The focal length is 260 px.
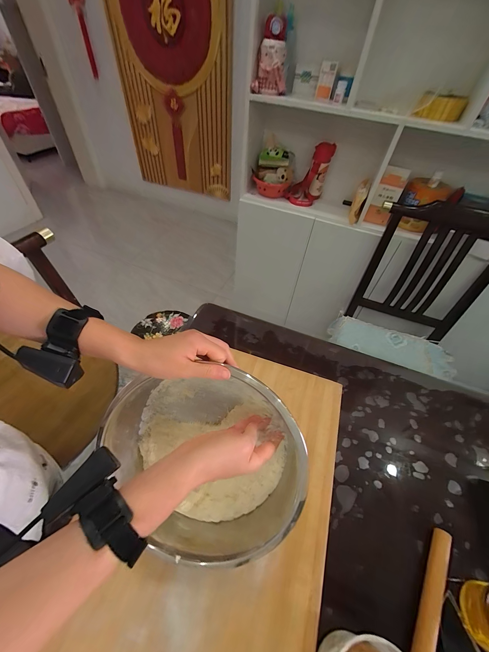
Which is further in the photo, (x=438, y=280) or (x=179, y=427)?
(x=438, y=280)

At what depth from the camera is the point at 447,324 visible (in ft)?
3.786

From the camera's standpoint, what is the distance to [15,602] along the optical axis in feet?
0.615

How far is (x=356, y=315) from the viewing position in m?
1.289

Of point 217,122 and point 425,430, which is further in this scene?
point 217,122

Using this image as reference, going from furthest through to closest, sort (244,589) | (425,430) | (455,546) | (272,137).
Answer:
(272,137)
(425,430)
(455,546)
(244,589)

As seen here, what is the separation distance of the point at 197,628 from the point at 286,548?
16.0 centimetres

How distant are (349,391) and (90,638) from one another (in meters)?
0.613

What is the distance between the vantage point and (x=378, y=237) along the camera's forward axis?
3.675 feet

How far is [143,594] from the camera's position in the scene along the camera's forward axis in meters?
0.377

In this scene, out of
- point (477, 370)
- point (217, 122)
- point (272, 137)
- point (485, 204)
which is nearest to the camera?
point (485, 204)

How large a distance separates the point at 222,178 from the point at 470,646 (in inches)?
116.32

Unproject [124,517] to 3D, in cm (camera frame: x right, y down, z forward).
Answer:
(-10.8, 17.3, 23.1)

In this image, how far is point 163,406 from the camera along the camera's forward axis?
18.58 inches

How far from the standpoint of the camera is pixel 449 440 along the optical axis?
1.915 feet

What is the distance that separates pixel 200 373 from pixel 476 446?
668mm

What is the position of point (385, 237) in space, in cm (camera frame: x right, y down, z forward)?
(59.9, -37.3, 108.5)

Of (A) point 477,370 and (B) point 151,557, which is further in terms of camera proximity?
(A) point 477,370

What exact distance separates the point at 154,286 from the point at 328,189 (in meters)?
1.481

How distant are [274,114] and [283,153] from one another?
178 millimetres

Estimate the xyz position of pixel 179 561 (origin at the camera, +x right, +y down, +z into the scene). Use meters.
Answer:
(-0.093, 0.334, 0.364)

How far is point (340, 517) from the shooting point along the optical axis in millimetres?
476

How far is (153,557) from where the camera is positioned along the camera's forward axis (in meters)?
0.408
